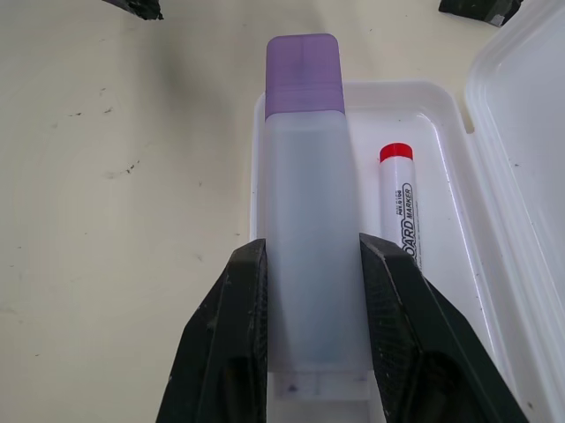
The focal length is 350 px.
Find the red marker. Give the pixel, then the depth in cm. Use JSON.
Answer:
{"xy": [401, 211], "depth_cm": 14.3}

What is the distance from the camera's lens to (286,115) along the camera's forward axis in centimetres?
10.8

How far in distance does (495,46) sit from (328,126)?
0.376 feet

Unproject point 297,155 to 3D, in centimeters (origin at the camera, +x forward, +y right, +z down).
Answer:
(10.1, 0.6, -1.6)

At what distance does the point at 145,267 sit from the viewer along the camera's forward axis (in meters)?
0.14

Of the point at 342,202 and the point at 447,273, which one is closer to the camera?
the point at 342,202

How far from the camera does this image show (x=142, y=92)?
183 mm

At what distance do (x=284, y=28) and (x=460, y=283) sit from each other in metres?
0.17

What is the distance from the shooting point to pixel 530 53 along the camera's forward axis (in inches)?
5.59

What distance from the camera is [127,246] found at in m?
0.14

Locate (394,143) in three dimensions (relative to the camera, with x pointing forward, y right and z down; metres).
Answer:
(0.152, 0.051, -0.030)

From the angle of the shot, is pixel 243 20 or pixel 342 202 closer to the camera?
pixel 342 202

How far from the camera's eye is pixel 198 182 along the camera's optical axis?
15.8cm

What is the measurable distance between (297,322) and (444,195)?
0.10 m

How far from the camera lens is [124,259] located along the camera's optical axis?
14.3 centimetres

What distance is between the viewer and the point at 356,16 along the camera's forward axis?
0.21m

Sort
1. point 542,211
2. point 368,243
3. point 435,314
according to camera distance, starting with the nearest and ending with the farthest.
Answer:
point 435,314 → point 368,243 → point 542,211

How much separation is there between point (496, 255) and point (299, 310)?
0.10 m

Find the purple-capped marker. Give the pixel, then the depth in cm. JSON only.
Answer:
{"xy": [304, 202], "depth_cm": 9.5}
